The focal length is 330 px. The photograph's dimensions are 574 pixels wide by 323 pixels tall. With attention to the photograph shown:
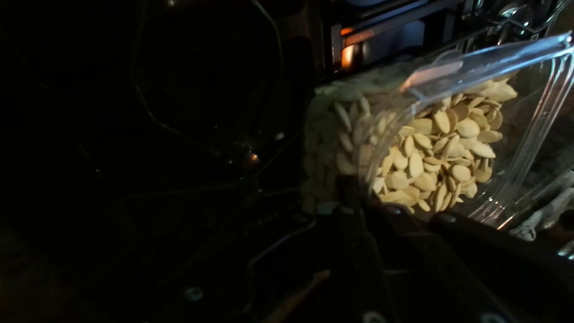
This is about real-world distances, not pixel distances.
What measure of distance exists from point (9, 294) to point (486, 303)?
36.8 cm

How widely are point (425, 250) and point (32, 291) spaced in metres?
0.351

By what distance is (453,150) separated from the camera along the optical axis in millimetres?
223

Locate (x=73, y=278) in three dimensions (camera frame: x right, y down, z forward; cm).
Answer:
(-20.5, 11.0, 31.3)

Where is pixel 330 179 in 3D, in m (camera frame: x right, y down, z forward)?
(0.021, 0.009, 0.168)

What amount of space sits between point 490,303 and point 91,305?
0.385m

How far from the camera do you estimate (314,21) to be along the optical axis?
0.901 ft

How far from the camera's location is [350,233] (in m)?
0.104

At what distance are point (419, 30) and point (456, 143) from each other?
20.4cm

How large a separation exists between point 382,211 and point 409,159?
98mm

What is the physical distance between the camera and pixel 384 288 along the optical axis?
0.253ft

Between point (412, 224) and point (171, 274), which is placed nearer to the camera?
point (412, 224)

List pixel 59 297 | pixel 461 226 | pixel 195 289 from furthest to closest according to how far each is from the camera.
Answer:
pixel 59 297 > pixel 461 226 > pixel 195 289

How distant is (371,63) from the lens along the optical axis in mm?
354

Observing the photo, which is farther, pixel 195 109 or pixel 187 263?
pixel 187 263

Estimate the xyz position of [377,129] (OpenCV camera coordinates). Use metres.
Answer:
(0.043, -0.016, 0.159)

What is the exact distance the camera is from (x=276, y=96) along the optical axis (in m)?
0.288

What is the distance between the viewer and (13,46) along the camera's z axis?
0.181m

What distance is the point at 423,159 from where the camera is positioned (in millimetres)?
220

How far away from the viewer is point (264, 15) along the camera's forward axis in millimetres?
231

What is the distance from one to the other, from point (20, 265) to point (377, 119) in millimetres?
315

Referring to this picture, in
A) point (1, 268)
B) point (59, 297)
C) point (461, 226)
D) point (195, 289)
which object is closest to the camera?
point (195, 289)

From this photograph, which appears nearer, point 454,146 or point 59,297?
point 454,146
